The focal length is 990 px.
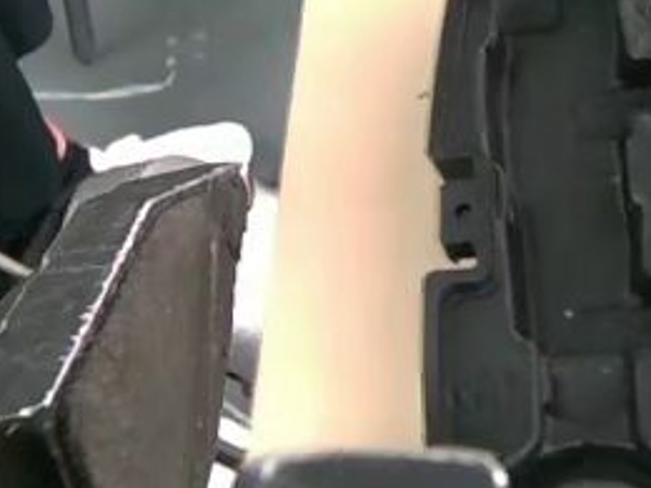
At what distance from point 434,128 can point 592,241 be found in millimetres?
53

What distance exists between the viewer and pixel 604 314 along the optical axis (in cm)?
25.5

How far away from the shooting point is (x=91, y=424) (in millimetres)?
66

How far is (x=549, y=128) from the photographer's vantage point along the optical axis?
0.290 m

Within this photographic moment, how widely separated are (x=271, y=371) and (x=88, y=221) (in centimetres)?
21.0

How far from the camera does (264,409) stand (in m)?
0.279

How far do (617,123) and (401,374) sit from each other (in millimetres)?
96

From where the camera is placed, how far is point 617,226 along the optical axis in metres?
0.267

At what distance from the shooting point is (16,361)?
0.065 meters

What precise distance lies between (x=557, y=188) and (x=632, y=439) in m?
0.081

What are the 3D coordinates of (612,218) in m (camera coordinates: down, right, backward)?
(-0.007, 0.079, -0.269)

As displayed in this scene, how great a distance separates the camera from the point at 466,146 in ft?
0.876

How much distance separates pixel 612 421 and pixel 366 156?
0.121m

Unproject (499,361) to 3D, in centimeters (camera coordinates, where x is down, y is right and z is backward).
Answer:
(2.8, 4.2, -23.9)

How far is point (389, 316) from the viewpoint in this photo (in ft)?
0.928

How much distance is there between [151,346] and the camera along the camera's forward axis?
2.94 inches

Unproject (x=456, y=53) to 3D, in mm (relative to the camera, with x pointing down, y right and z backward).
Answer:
(-56, 39, -287)

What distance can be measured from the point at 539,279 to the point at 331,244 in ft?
0.216
